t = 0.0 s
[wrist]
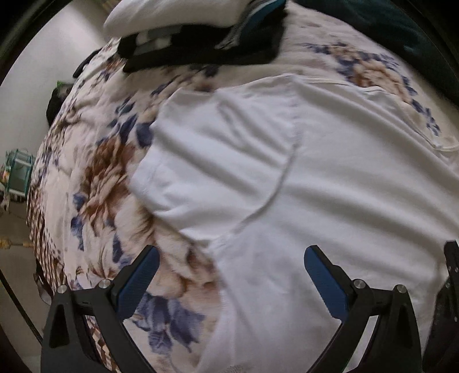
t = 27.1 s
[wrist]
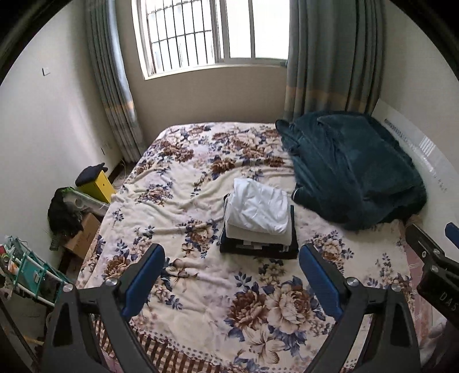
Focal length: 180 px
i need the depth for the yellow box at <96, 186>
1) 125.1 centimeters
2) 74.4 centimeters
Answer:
1
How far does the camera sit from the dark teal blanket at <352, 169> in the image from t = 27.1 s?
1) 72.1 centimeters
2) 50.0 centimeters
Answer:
1
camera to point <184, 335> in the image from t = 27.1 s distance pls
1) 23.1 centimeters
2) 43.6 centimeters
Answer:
2
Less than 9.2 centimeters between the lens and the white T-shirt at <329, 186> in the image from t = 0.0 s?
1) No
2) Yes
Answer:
1
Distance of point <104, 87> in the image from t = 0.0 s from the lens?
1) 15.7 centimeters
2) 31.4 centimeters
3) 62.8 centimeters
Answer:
2
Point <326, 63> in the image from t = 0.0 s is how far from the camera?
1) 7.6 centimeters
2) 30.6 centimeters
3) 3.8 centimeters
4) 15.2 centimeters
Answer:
4
